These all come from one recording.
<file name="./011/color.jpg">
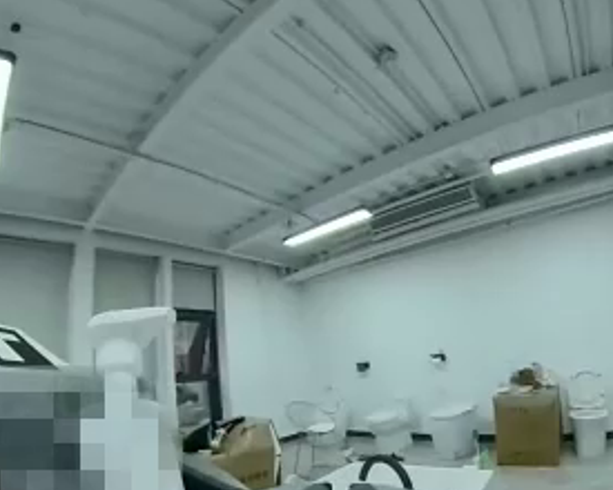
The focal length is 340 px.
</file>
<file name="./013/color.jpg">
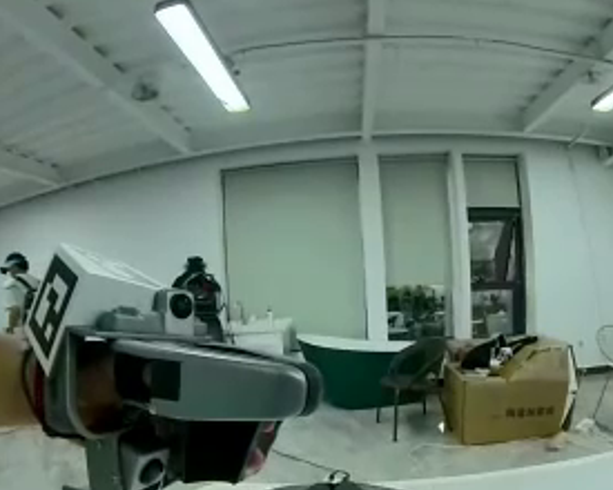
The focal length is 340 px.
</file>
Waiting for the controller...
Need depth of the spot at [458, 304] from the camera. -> The spot at [458, 304] has a depth from the camera of 3.42 m.
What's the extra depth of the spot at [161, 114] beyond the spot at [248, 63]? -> From the viewpoint, the spot at [161, 114] is farther than the spot at [248, 63] by approximately 0.49 m.
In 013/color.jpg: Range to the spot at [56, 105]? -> From where the picture was taken, the spot at [56, 105] is about 2.77 m away.
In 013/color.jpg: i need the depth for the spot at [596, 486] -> The spot at [596, 486] has a depth from the camera of 0.58 m.
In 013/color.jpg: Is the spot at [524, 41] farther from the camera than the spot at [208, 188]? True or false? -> false
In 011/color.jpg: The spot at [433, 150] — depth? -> The spot at [433, 150] is at a depth of 2.71 m.
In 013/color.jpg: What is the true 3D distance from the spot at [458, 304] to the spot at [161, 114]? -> The direct distance between the spot at [458, 304] and the spot at [161, 114] works out to 3.57 m.
